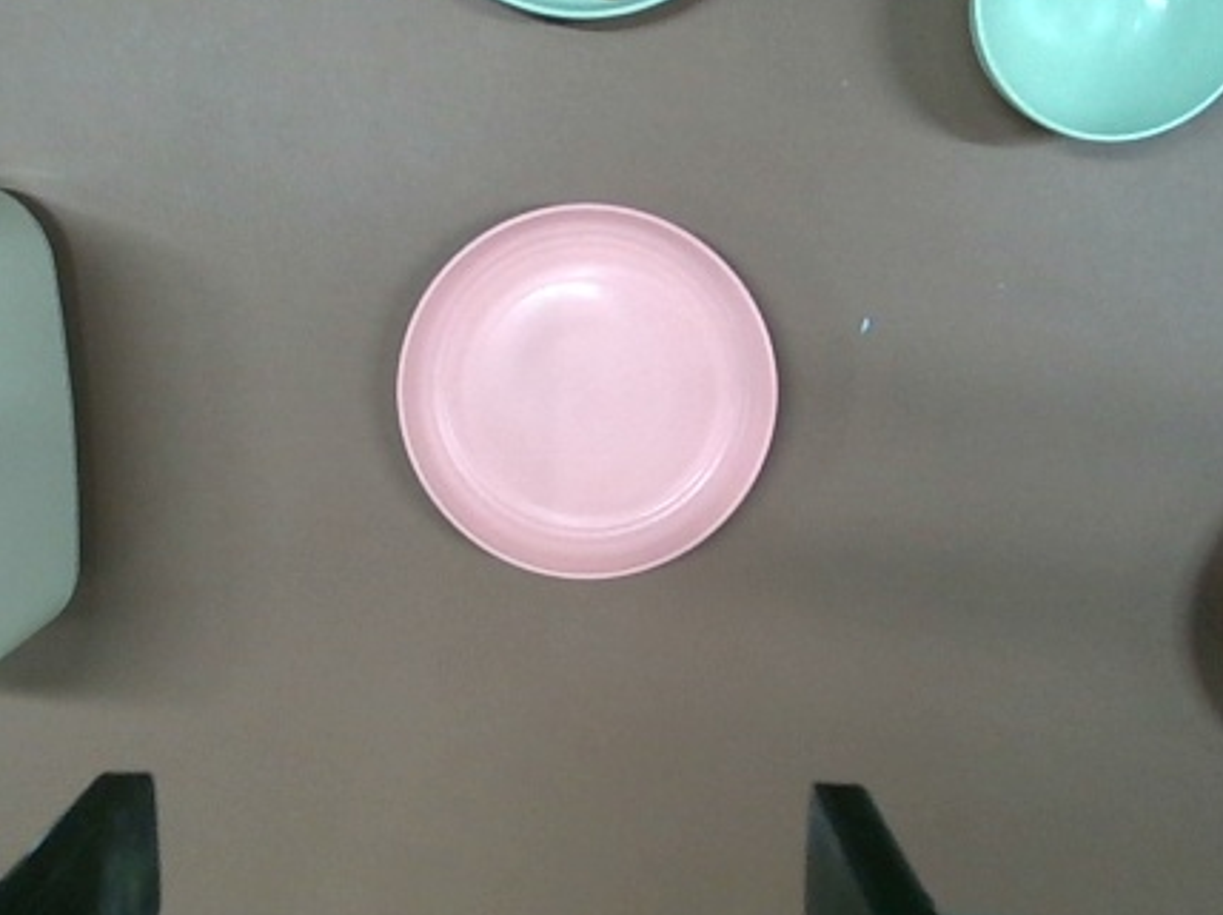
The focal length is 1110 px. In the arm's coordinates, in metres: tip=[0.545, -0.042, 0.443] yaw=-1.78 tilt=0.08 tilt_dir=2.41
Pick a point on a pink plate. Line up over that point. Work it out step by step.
Pink plate: pixel (588, 394)
Spot straight below the gripper: (565, 414)
Offset right in the image: about 0.013 m
Offset up in the image: about 0.011 m
Image right, in the arm's axes = (cos(yaw), sin(yaw)) = (cos(-1.78), sin(-1.78)) = (-0.208, -0.978)
Image up, in the arm's axes = (-sin(yaw), cos(yaw)) = (0.978, -0.208)
Move = offset right * image right + offset up * image up = 0.013 * (-0.208, -0.978) + 0.011 * (0.978, -0.208) = (0.008, -0.015) m
Goal = tip + move = (0.545, -0.042) + (0.008, -0.015) = (0.553, -0.057) m
Length of the move = sqrt(0.008^2 + (-0.015)^2) = 0.017 m
Lined up before moving (within 0.02 m)? 0.017 < 0.02, so yes
